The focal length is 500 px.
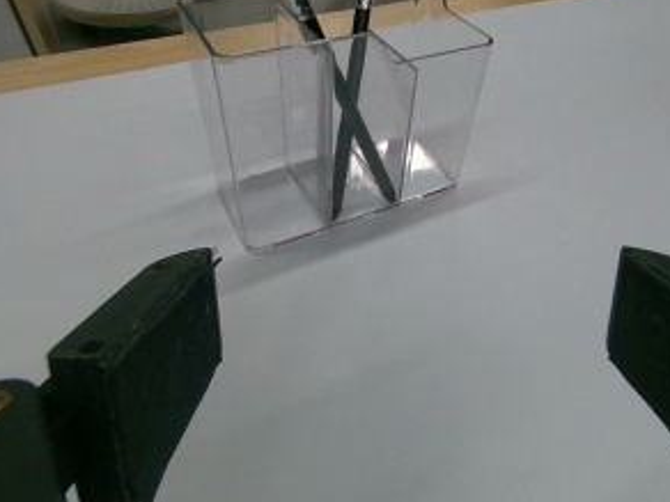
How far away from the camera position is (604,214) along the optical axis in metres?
0.269

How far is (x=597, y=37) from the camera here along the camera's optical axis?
43.1 cm

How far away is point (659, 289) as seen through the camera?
77 mm

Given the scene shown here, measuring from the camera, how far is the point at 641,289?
3.20 inches

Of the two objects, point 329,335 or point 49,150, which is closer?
point 329,335

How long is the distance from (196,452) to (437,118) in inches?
7.00

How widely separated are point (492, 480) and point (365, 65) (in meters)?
0.163

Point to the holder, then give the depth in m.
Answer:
[255,131], 0.198 m

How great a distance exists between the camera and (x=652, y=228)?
10.37 inches

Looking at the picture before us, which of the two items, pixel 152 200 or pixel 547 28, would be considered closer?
pixel 152 200

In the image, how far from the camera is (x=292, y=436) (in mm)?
184

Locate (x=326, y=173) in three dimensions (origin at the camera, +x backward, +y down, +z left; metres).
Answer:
(-0.229, -0.036, 0.003)

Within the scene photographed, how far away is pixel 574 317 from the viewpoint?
22.1 centimetres

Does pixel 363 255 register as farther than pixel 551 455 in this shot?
Yes

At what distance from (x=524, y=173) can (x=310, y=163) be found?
0.145 m

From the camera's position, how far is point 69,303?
224 millimetres

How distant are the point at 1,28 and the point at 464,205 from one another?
132.1cm

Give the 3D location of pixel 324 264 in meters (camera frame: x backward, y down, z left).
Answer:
(-0.242, 0.007, 0.005)
